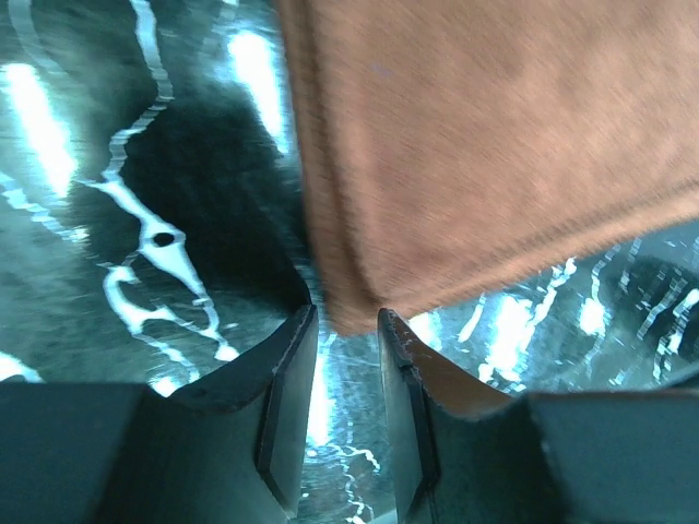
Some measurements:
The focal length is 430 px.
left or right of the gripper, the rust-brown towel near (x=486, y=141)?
Right, judging by the image.
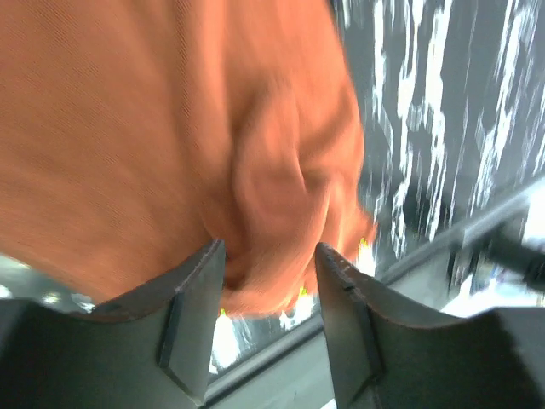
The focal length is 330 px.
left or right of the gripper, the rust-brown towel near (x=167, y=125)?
Left, judging by the image.
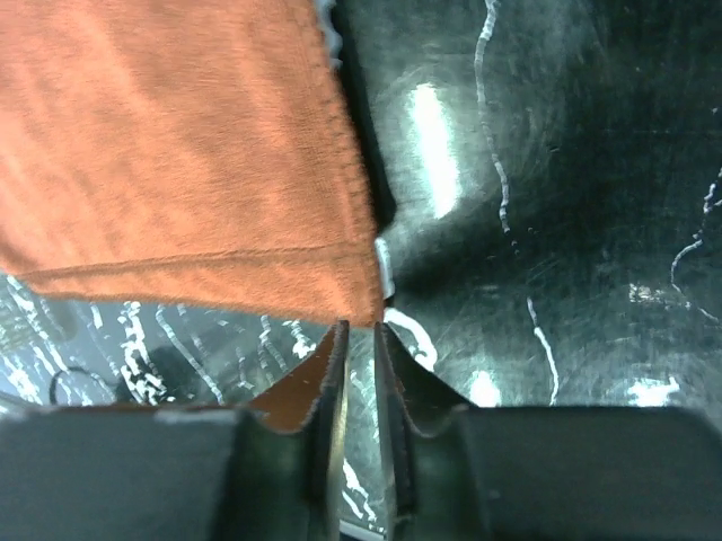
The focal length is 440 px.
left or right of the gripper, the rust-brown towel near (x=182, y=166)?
Left, judging by the image.
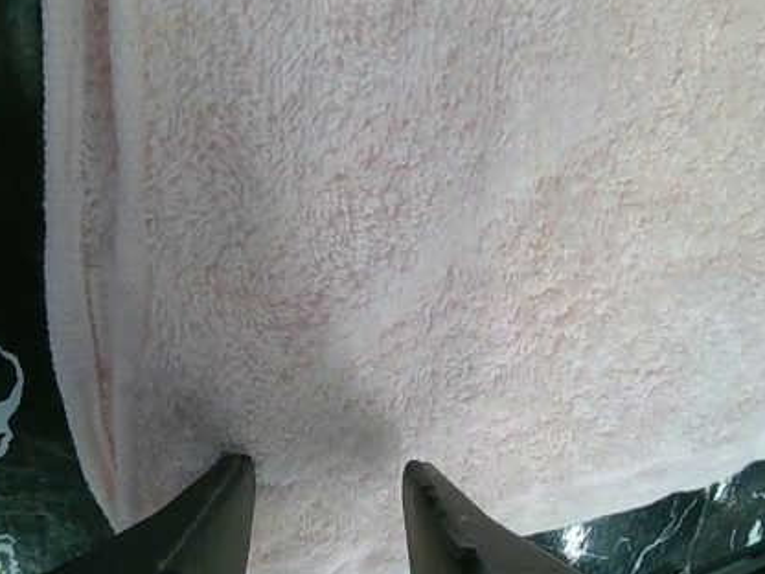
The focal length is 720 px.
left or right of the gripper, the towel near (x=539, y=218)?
Right, judging by the image.
